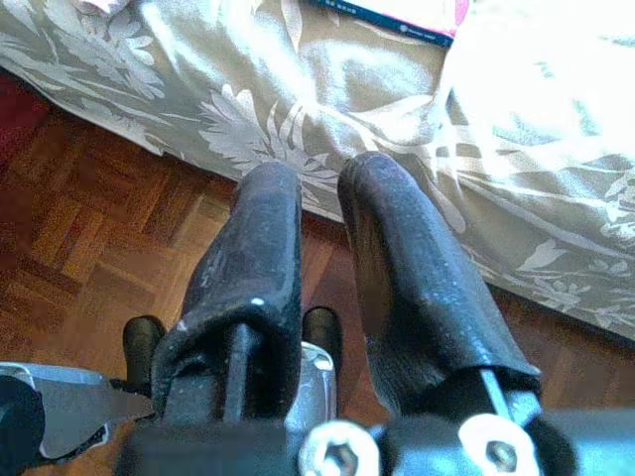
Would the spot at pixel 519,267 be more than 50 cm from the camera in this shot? no
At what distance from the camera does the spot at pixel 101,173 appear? 75.1 cm
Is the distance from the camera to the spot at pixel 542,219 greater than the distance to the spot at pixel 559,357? no
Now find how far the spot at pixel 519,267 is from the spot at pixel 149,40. 38.0 cm
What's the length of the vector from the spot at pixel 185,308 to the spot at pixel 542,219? 29.2 cm
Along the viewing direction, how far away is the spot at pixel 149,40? 30.7 cm
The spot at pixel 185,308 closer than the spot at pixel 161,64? yes
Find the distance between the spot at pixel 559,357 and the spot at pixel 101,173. 87.8 cm
